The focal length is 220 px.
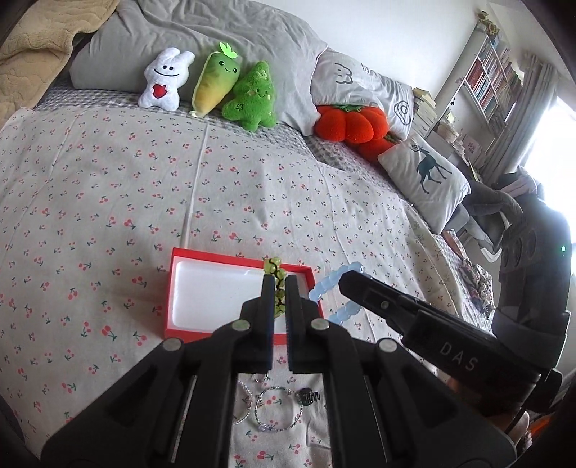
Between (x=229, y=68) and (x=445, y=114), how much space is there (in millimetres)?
1531

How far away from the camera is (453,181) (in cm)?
69.2

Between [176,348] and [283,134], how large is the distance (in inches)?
27.51

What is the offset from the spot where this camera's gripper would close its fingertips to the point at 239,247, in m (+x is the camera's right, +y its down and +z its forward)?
(-0.056, -0.004, 0.188)

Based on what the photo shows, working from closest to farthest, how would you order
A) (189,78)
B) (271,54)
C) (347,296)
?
(347,296) < (189,78) < (271,54)

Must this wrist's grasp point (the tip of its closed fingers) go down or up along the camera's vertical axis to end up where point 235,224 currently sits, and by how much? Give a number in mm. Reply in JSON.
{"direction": "up", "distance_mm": 38}

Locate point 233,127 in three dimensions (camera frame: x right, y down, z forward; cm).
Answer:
(-11.9, -26.5, 54.5)

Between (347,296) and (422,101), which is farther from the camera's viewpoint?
(422,101)

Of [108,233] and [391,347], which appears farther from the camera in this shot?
[108,233]

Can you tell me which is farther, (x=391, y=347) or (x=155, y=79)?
(x=155, y=79)

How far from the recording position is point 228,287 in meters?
0.243

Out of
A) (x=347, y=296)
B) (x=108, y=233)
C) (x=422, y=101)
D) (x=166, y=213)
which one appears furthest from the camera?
(x=422, y=101)

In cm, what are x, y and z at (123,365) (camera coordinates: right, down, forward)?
(-15.8, 14.1, 15.0)

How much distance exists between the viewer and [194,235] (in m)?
0.297

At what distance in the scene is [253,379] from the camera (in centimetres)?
21.0

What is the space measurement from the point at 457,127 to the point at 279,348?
1.843 meters

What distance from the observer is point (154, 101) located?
428mm

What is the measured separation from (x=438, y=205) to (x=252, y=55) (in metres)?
0.844

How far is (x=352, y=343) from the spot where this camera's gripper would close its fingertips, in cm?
6.9

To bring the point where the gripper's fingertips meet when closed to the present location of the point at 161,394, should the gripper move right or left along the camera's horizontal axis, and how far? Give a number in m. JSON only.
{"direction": "left", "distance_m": 0.033}

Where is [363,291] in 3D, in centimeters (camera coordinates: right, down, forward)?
(5.5, 4.2, 13.1)

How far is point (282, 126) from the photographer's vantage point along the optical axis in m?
0.727

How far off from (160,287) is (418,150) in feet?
3.302

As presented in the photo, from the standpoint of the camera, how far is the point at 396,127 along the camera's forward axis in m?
0.950

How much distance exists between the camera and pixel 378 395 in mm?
50

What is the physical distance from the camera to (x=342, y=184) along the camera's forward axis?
0.567 metres

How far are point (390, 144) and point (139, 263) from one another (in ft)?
3.217
